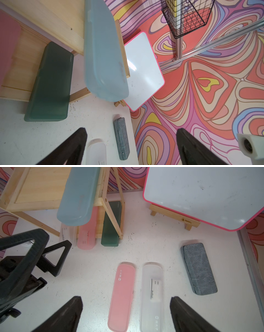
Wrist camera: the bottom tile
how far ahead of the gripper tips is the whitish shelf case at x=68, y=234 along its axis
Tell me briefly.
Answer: Looks like 0.35 m.
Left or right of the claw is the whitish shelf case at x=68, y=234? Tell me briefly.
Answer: Left, judging by the image.
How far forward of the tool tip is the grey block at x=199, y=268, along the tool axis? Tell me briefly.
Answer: About 0.19 m.
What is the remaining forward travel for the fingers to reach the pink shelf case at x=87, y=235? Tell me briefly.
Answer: 0.33 m forward.
